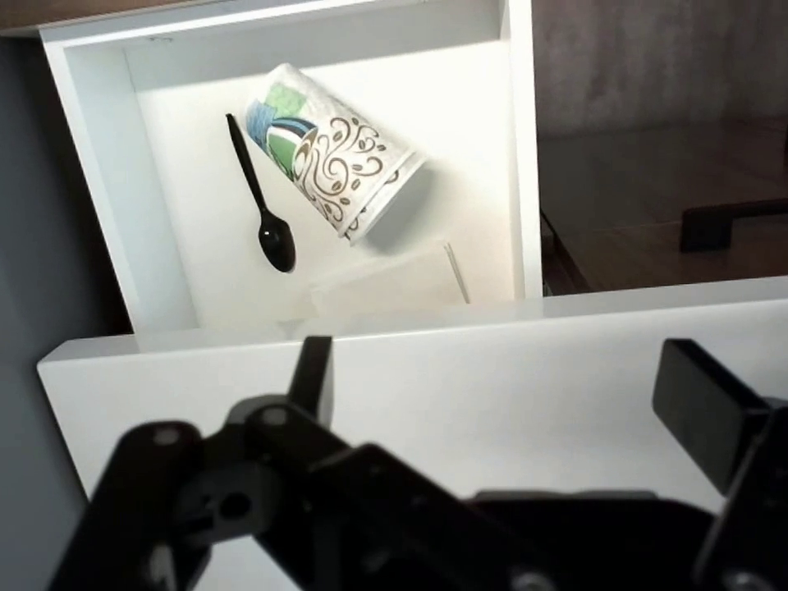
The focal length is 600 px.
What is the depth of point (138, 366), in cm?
41.7
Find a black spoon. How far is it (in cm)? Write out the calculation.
Location: (275, 232)
Edges: (239, 128), (287, 272)
Apparent span = √((287 − 239)² + (272 − 128)²) = 152 px
True span ≈ 12.7 cm
Depth = focal length × true span / apparent span = 600 × 12.7 / 152 = 50.1 cm
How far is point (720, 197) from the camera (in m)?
0.578
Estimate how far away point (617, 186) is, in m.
0.695
